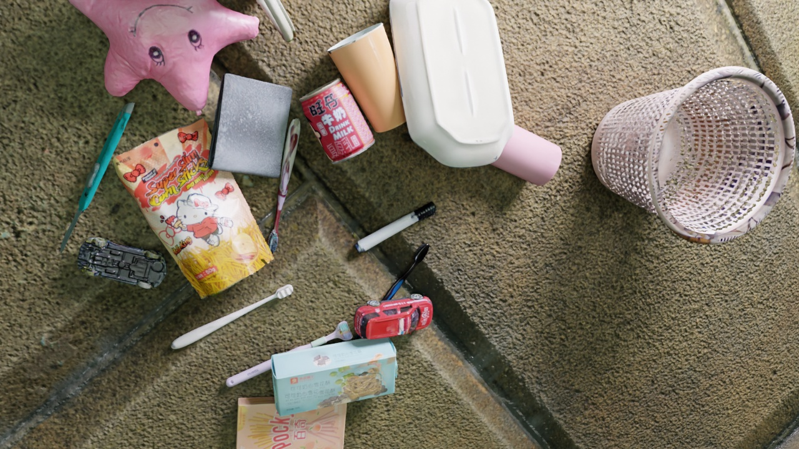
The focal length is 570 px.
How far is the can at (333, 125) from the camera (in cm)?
74.4
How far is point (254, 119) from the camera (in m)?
0.717
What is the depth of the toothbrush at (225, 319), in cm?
78.8
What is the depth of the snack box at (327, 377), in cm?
81.6
